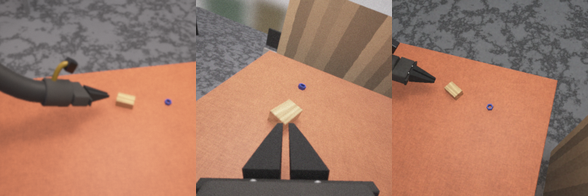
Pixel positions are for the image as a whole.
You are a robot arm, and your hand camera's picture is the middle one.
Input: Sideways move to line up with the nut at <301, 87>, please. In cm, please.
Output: Right 4.1 centimetres.
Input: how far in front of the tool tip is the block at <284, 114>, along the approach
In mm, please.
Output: 52 millimetres.
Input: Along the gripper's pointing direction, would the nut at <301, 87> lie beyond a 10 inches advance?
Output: Nope.
